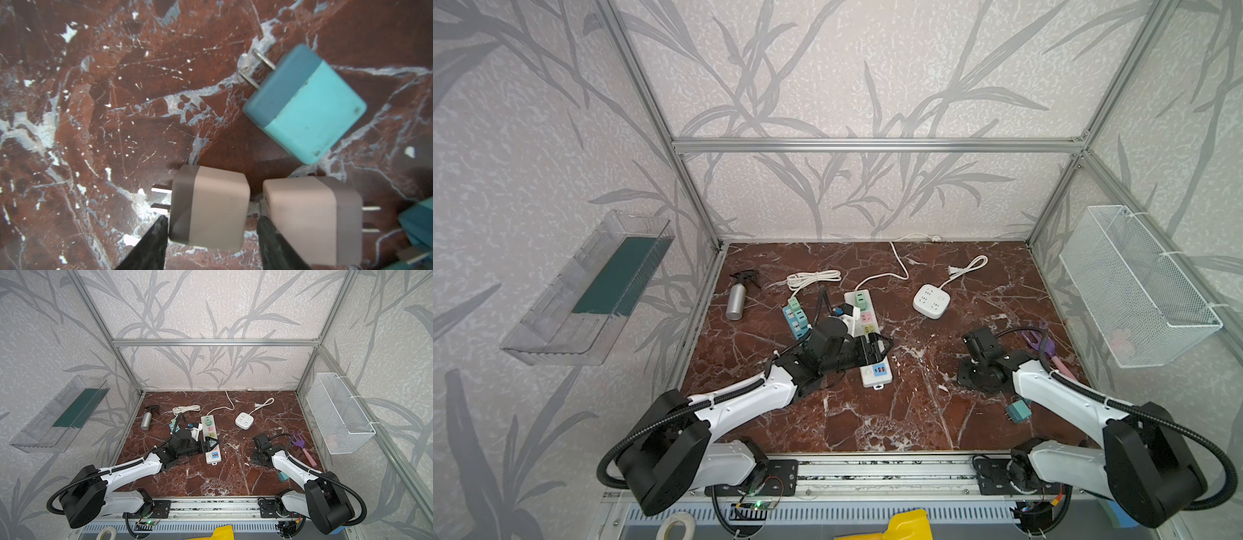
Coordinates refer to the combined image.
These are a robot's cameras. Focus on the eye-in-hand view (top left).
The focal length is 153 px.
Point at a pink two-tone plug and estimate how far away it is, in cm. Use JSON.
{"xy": [208, 205], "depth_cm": 8.7}
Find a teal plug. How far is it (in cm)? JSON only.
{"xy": [304, 103], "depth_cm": 7.5}
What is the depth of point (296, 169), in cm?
10.5
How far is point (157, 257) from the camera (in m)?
0.078
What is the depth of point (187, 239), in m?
0.090
